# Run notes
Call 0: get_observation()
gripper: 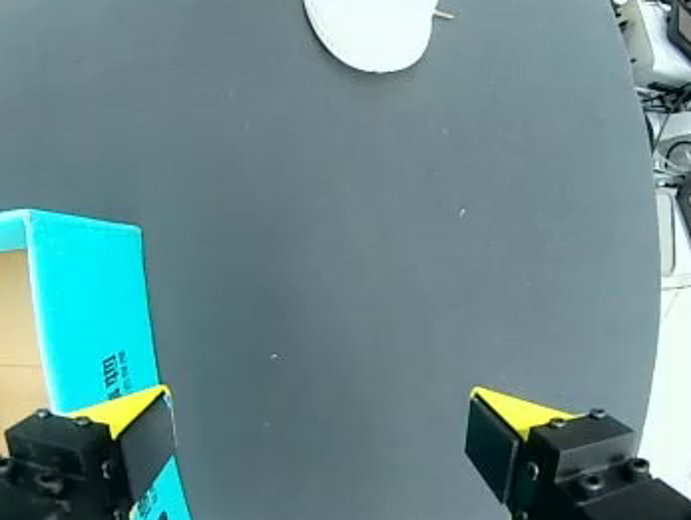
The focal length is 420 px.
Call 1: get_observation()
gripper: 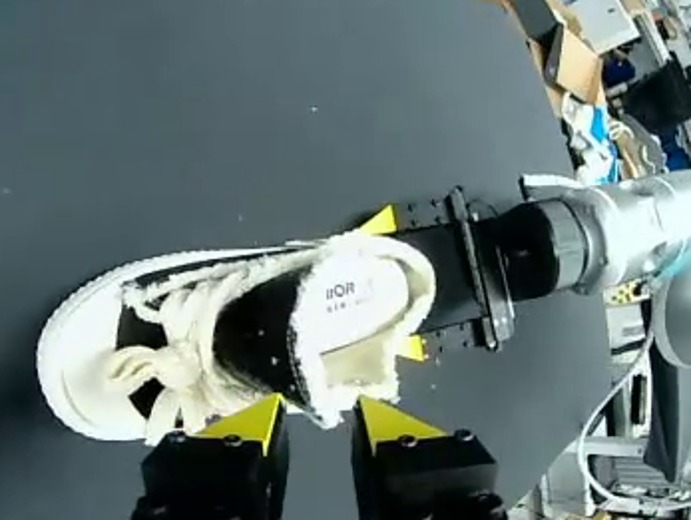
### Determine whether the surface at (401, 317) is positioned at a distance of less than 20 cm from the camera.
nope

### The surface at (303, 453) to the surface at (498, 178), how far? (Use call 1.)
37 cm

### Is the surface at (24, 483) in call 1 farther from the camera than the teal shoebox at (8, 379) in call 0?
nope

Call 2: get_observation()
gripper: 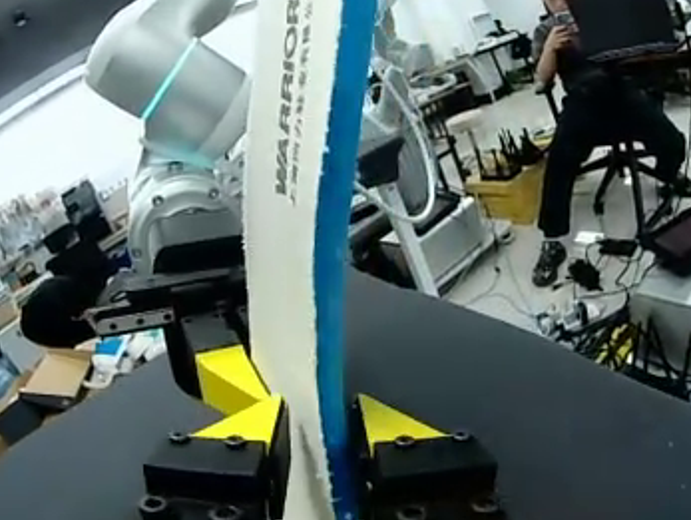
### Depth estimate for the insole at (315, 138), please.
8 cm

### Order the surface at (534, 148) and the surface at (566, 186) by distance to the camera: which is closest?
the surface at (566, 186)

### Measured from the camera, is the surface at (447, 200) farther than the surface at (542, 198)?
yep

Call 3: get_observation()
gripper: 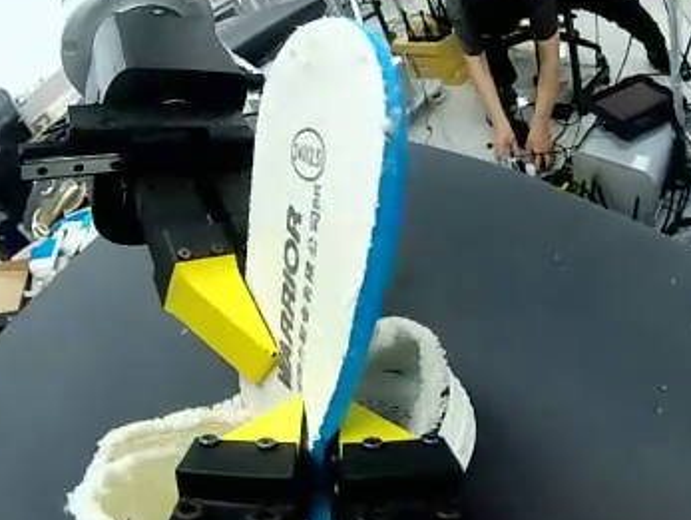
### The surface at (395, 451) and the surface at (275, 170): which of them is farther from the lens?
the surface at (275, 170)

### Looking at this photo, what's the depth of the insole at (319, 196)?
9 cm

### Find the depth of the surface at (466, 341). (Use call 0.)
32 cm

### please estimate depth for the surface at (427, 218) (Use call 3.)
28 cm

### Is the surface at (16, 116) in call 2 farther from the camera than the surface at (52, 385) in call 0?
yep

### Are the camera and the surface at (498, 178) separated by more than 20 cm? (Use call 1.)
yep

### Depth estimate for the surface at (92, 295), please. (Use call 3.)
41 cm

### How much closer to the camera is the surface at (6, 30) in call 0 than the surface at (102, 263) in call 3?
17 cm

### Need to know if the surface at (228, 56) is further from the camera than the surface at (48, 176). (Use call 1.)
yep

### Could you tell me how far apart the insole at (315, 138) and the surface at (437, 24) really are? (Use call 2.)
602 cm

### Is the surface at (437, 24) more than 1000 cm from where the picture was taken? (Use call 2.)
nope

